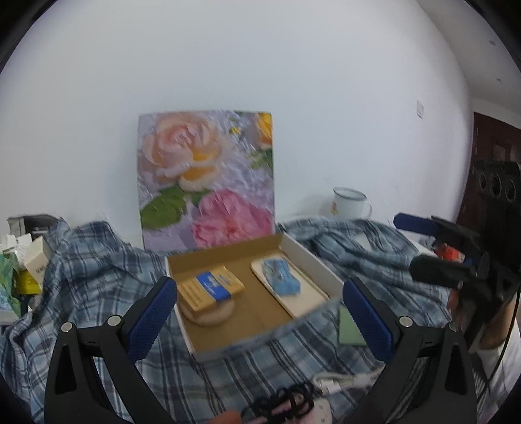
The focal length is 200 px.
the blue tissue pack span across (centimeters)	4.0
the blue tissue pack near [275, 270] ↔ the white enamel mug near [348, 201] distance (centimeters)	33.4
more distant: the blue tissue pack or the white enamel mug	white enamel mug
